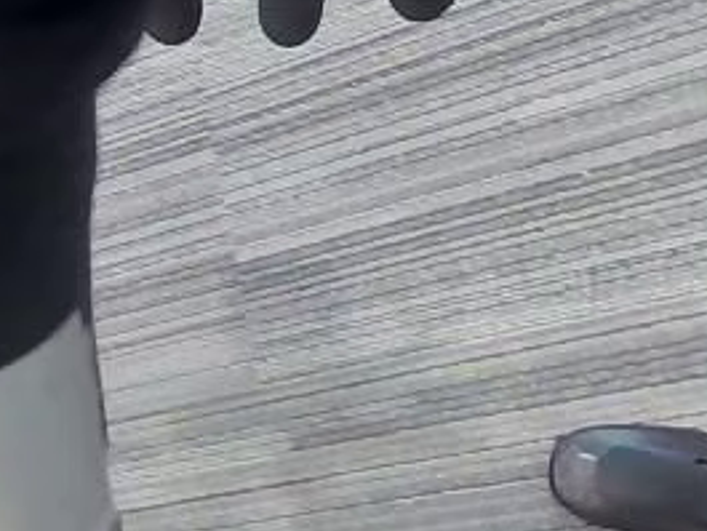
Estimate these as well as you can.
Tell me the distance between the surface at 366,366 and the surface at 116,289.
About 0.217 meters.
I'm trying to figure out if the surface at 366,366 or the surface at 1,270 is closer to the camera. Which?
The surface at 1,270.
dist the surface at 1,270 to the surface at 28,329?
About 0.004 meters.
